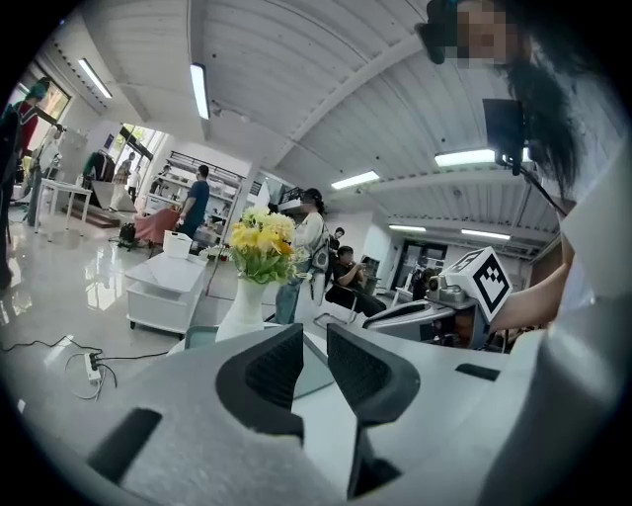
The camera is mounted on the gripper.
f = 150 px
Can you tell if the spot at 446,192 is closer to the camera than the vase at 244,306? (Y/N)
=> N.
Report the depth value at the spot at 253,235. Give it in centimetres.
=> Approx. 25 cm.
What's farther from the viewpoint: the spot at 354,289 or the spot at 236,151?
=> The spot at 236,151.
